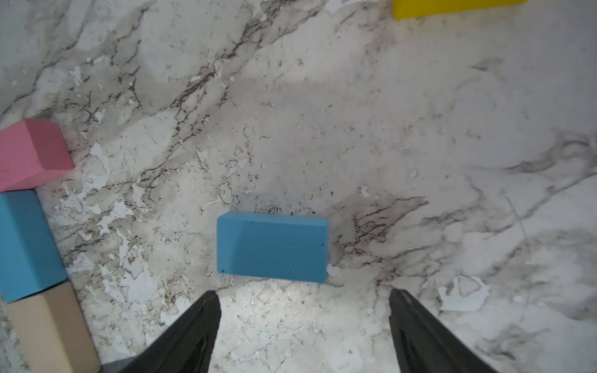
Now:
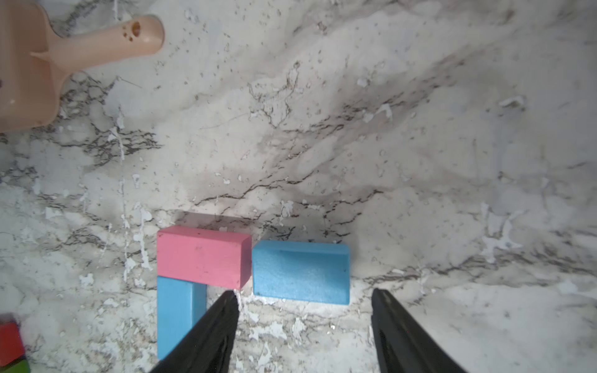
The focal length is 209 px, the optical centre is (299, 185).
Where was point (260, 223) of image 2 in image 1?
[60, 106]
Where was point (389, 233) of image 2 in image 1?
[170, 45]
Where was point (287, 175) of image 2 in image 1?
[62, 42]
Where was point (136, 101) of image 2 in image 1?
out of view
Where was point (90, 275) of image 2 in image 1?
out of view
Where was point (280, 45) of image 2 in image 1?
out of view
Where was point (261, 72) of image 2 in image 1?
out of view
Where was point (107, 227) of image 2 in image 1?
out of view
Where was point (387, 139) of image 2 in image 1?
out of view
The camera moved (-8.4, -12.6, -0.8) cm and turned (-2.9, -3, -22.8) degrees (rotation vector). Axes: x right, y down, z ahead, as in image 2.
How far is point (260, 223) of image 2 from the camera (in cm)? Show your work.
In image 1: (60, 106)
Lens distortion: small
Without the rotation = (60, 106) rotated by (2.9, 3, 22.8) degrees = (126, 15)
Parallax in y = 15 - 223 = -208 px
Pixels from centre = 15 - 185 = -170 px
Depth = (focal length * move down - pixels from centre * move ahead) / parallax = (209 * (-12.6) - (-170) * (-0.8)) / (-208) = (-2633.4 - 136) / (-208) = -2769.4 / (-208) = 13.3 cm
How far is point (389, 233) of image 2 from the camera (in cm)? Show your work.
In image 1: (170, 45)
Lens distortion: small, but non-square pixels can throw off triangulation
Depth ≈ 12.3 cm
